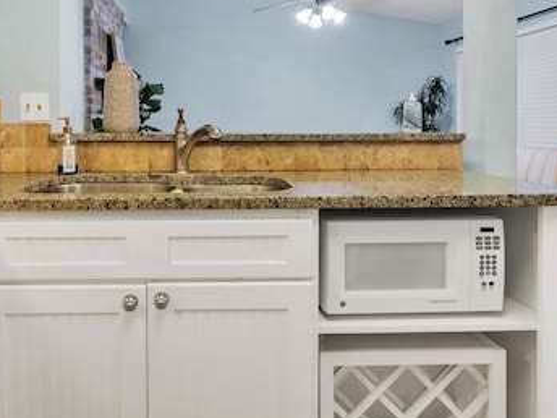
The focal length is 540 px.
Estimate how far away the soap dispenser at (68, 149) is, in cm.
193.3
